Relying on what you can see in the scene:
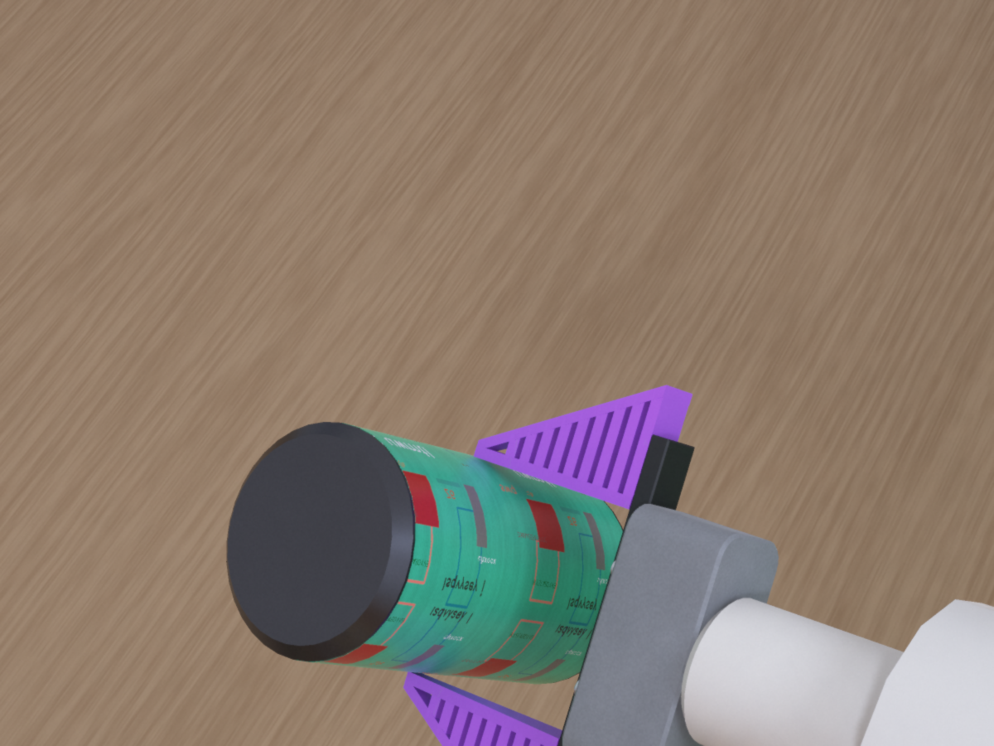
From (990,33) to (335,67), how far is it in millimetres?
766

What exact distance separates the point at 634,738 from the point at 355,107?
1.856 meters

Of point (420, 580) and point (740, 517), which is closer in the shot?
point (420, 580)

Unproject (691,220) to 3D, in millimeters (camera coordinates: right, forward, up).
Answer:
(211, 2216, 166)

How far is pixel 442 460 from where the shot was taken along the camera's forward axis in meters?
0.575

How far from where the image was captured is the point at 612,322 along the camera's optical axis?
83.82 inches

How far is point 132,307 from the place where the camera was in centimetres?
216.2

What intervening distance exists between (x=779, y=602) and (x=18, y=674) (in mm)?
708

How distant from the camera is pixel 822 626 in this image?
52.9 cm

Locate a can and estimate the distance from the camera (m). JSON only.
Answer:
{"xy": [416, 559], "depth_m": 0.543}

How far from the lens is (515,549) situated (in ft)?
1.910

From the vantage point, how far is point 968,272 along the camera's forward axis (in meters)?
2.157

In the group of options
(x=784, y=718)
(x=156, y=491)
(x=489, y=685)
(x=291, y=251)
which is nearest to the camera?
(x=784, y=718)

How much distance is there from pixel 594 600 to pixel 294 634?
105 millimetres

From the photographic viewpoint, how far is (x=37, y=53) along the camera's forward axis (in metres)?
2.414

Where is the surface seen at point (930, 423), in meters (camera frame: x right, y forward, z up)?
(0.432, 2.034, -0.051)

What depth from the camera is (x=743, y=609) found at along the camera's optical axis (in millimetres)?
536

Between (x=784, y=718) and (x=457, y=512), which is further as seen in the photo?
(x=457, y=512)
